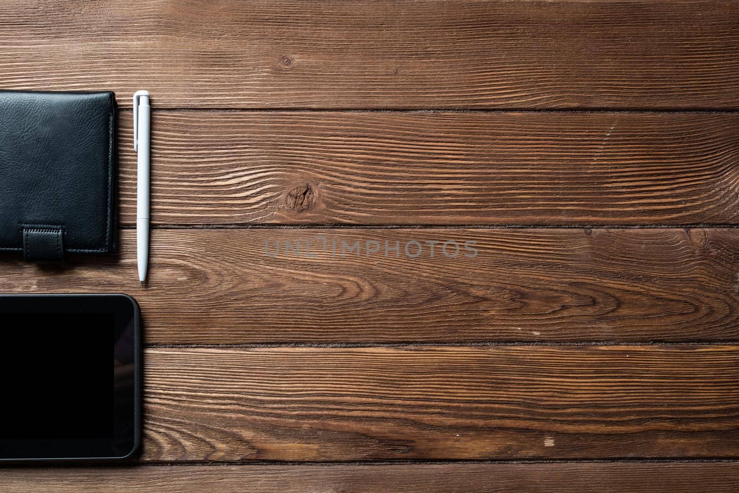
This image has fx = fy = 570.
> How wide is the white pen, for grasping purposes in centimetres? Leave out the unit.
0.9
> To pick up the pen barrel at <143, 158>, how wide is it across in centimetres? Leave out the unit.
0.9
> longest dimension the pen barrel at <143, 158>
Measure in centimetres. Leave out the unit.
8.9
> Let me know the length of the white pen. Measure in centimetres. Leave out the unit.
14.0
